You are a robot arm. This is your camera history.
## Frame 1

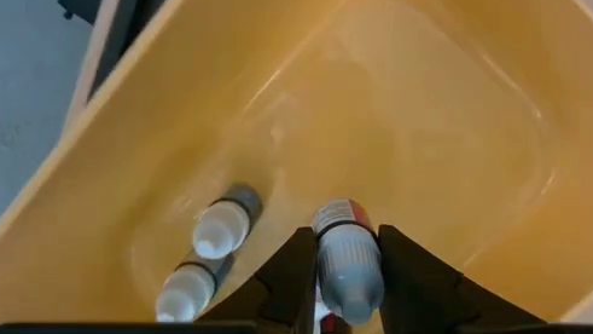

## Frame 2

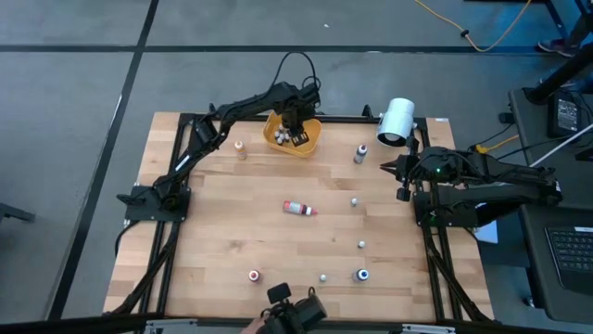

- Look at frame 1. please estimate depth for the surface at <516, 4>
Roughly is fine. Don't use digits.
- One hundred twenty-one millimetres
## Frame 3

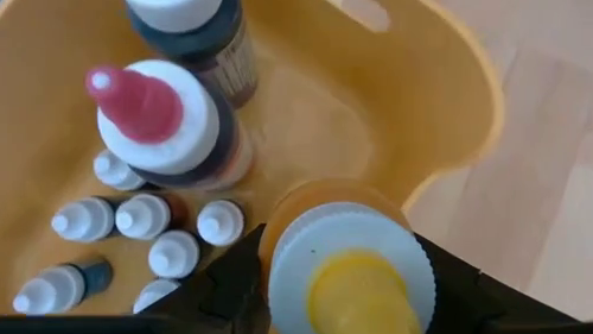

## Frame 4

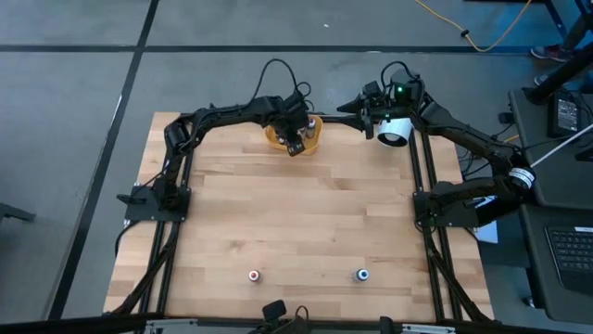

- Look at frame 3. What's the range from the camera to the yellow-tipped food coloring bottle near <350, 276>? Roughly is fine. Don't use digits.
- Sixty-one millimetres
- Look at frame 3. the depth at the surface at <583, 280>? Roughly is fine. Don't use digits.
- One hundred ninety-four millimetres
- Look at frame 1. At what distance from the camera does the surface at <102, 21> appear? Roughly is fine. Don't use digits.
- One hundred sixty-one millimetres
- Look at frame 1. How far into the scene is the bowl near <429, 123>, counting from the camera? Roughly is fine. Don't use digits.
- One hundred sixty millimetres
